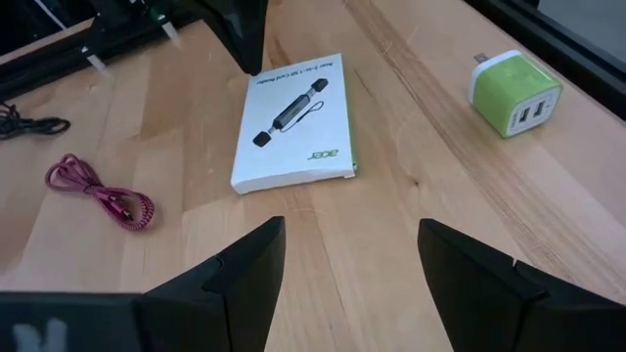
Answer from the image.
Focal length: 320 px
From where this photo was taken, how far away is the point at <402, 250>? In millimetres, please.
173 millimetres.
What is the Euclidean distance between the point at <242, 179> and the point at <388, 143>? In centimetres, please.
10.3 centimetres.
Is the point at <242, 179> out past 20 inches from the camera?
No.
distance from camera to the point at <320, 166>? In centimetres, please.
20.4 centimetres.
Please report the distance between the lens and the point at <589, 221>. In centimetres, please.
15.7 centimetres.
